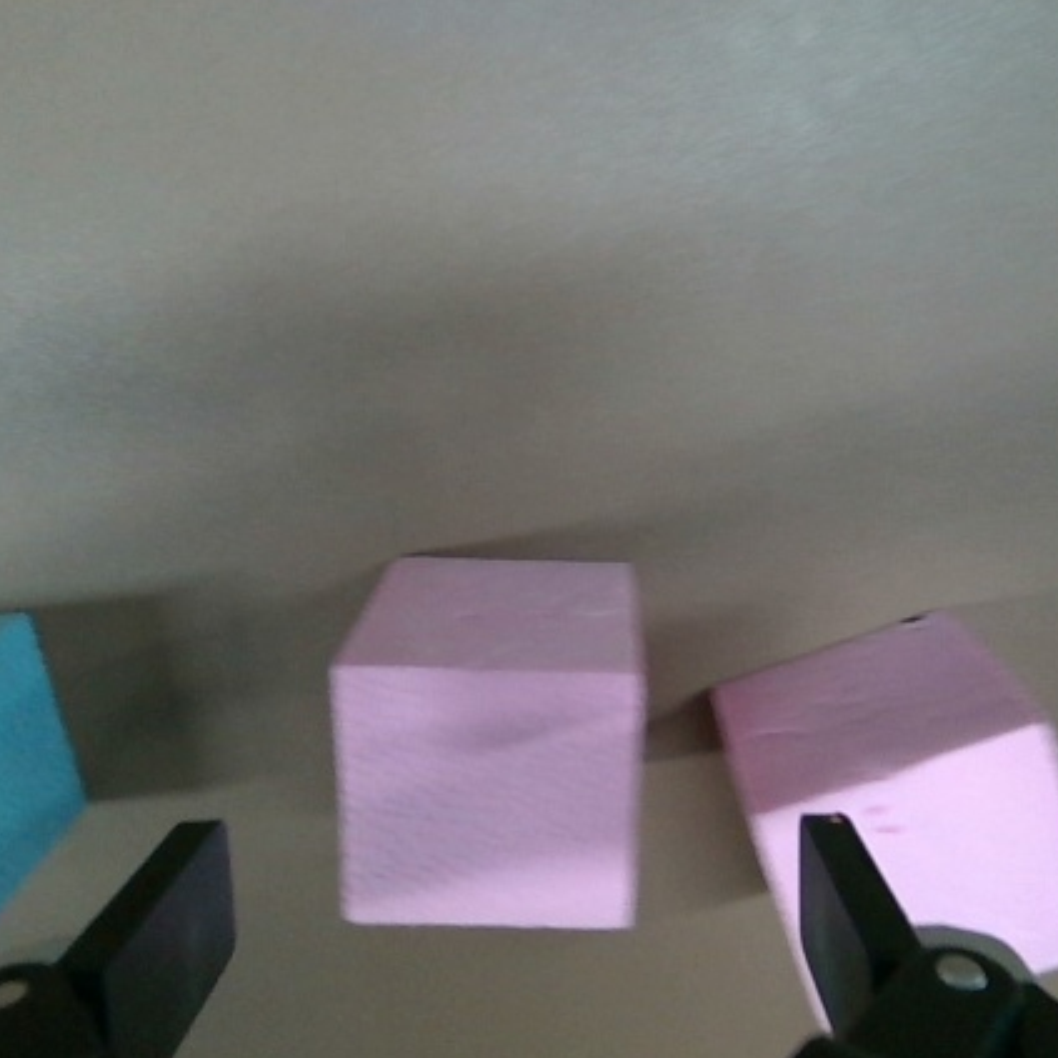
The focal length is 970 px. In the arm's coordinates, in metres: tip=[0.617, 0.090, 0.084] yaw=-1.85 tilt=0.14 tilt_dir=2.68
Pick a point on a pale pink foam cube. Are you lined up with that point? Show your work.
Pale pink foam cube: pixel (493, 736)
Spot straight below the gripper: (527, 750)
Offset right in the picture ~ -0.006 m
Offset up in the picture ~ 0.002 m
Picture right, in the arm's axes = (cos(yaw), sin(yaw)) = (cos(-1.85), sin(-1.85)) = (-0.276, -0.961)
Picture up, in the arm's axes = (-sin(yaw), cos(yaw)) = (0.961, -0.276)
Move = offset right * picture right + offset up * picture up = -0.006 * (-0.276, -0.961) + 0.002 * (0.961, -0.276) = (0.004, 0.005) m
Goal = tip + move = (0.617, 0.090) + (0.004, 0.005) = (0.621, 0.095) m
Length of the move = sqrt(0.004**2 + 0.005**2) = 0.006 m
Lined up (within 0.02 m)? 0.006 < 0.02, so yes
